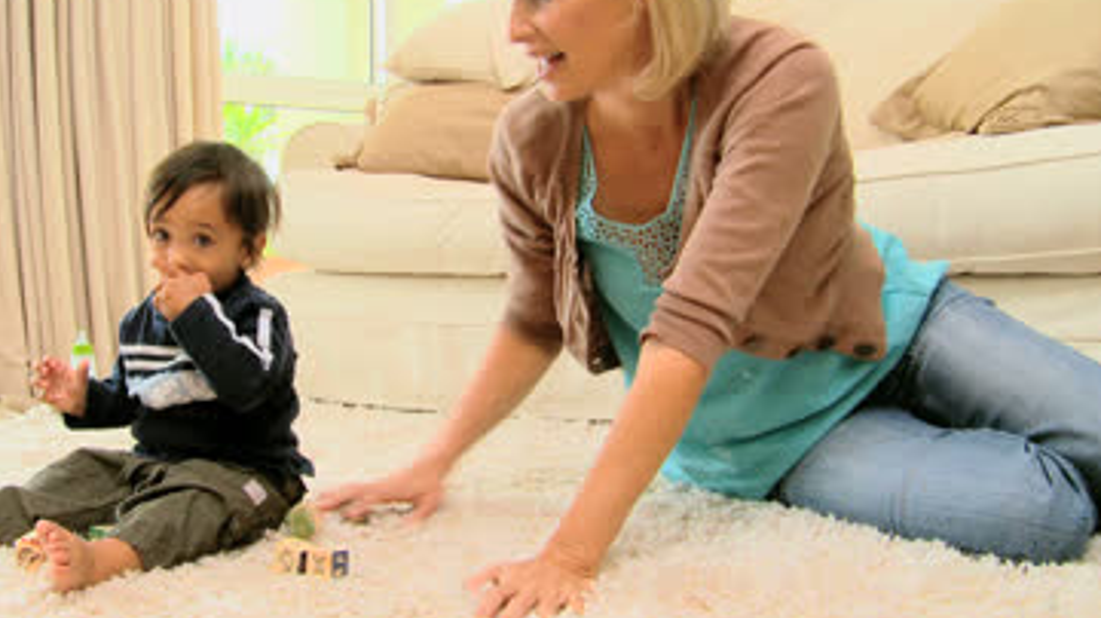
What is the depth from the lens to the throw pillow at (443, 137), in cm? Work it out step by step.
Edge pixels: (355, 166), (513, 95)
Physical size parallel to the image plane: about 38.9 cm
Size in the image = sqrt((513 - 355)^2 + (166 - 95)^2) = 173 px
Focal length: about 1100 px
Depth = focal length * physical size / size in the image = 1100 * 38.9 / 173 = 247.3 cm
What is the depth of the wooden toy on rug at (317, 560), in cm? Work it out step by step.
Edge pixels: (274, 550), (350, 566)
Physical size parallel to the image plane: about 7.8 cm
Size in the image = sqrt((350 - 274)^2 + (566 - 550)^2) = 78 px
Depth = focal length * physical size / size in the image = 1100 * 7.8 / 78 = 110.0 cm
